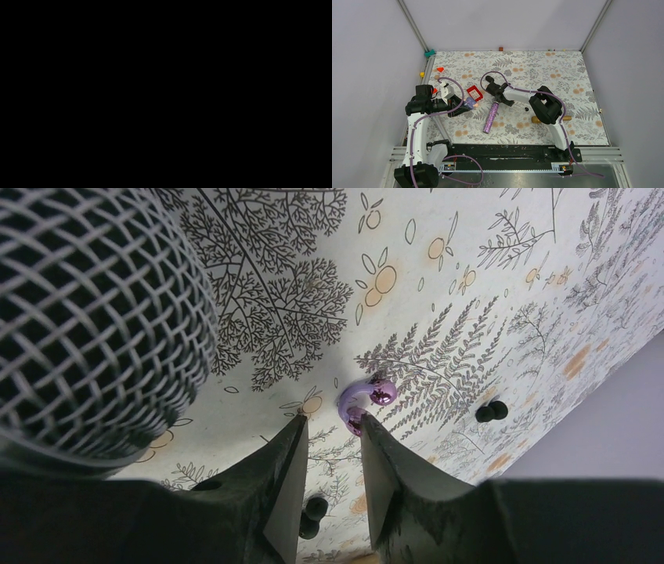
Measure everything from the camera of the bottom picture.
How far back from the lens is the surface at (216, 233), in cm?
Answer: Approx. 8.2 centimeters
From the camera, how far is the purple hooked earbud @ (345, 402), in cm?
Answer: Approx. 15.7 centimeters
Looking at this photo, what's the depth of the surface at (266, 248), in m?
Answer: Approx. 0.091 meters
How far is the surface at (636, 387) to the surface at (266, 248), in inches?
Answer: Approx. 27.2 inches
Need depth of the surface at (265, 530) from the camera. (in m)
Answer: Approx. 0.063 meters
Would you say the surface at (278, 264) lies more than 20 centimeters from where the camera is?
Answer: No
